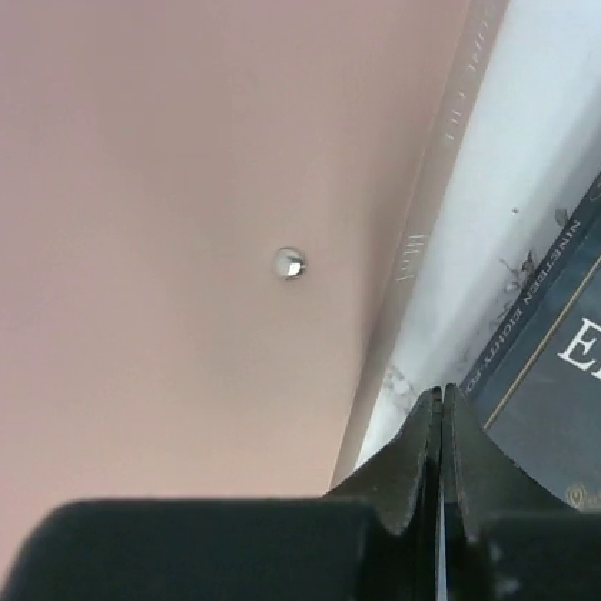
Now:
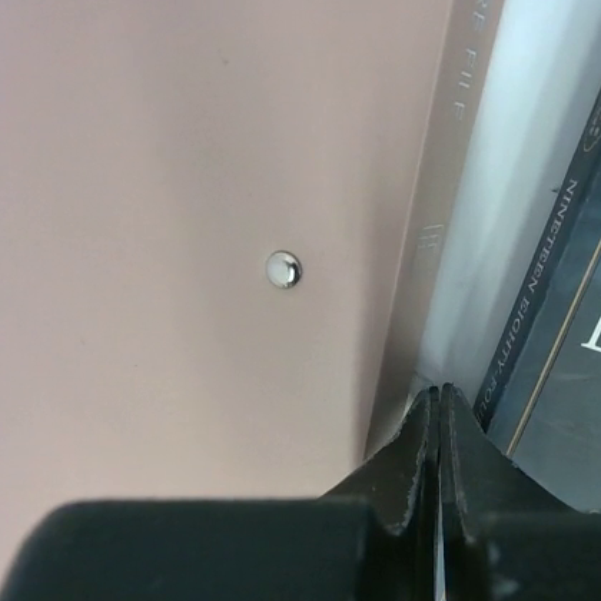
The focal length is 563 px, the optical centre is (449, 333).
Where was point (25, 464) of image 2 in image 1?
out of view
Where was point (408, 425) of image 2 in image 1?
on the gripper
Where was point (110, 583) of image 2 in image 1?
on the gripper
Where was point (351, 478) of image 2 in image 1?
on the gripper
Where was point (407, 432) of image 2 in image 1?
on the gripper
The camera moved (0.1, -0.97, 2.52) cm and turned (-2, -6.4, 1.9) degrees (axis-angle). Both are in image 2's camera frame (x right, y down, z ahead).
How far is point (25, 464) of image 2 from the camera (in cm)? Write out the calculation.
In image 1: out of view, so can't triangulate
Estimated depth ~ 14.8 cm
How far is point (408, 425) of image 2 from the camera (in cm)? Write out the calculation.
In image 1: it moves with the camera, so can't triangulate
Estimated depth ~ 11.3 cm
